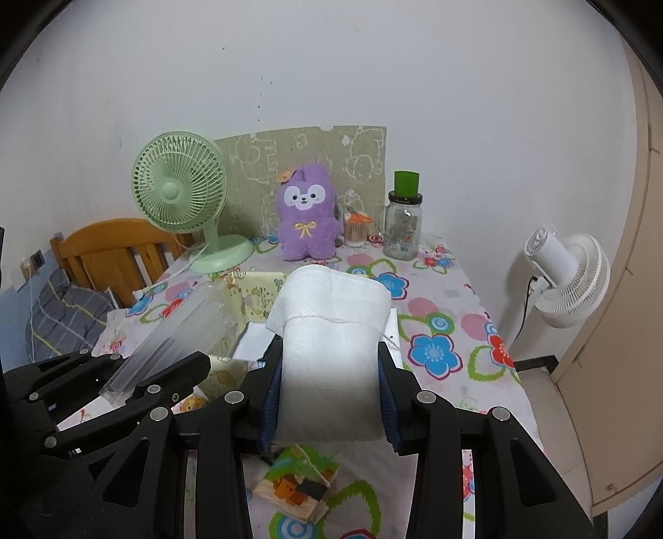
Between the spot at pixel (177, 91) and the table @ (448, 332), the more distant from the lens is the spot at pixel (177, 91).
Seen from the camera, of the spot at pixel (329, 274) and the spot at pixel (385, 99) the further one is the spot at pixel (385, 99).
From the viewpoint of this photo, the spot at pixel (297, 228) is 53 centimeters away.
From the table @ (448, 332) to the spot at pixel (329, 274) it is 30 centimeters.
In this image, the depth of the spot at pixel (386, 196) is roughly 60 centimeters.
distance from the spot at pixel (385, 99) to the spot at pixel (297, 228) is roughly 37 centimeters
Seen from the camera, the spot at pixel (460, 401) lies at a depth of 26 centimeters.
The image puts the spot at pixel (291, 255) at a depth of 55 centimeters.
